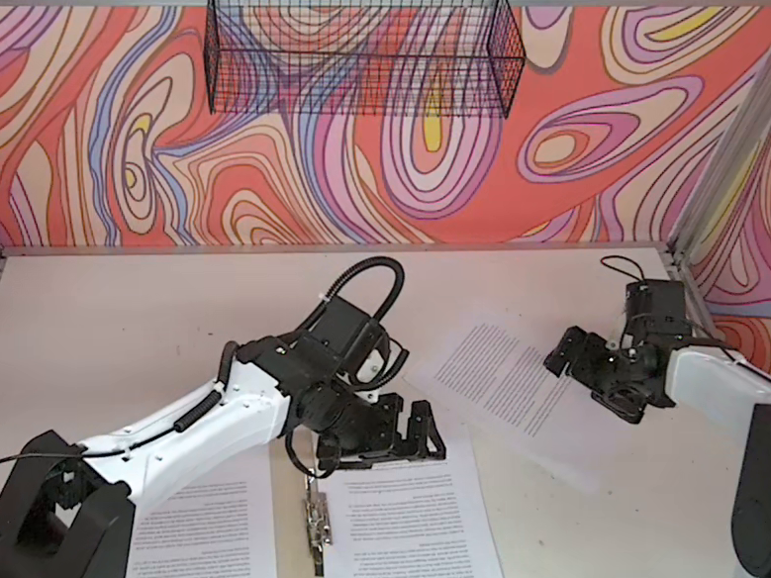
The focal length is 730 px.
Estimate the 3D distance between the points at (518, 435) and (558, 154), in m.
0.46
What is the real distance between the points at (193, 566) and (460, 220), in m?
0.71
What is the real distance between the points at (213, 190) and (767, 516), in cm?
89.8
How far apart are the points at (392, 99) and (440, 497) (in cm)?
58.0
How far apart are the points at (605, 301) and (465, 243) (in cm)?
24.7
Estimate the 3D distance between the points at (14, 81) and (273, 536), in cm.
72.9
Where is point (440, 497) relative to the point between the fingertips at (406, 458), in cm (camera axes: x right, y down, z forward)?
5.9, 6.9, 10.1
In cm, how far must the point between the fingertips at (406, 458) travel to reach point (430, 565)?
15.4
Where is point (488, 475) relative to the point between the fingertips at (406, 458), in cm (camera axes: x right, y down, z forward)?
12.6, 4.5, 12.1
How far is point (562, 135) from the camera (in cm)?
112.6
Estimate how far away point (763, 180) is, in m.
1.08
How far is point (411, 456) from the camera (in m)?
0.74
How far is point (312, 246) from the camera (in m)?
1.28
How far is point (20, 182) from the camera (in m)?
1.16
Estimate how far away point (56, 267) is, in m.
1.25
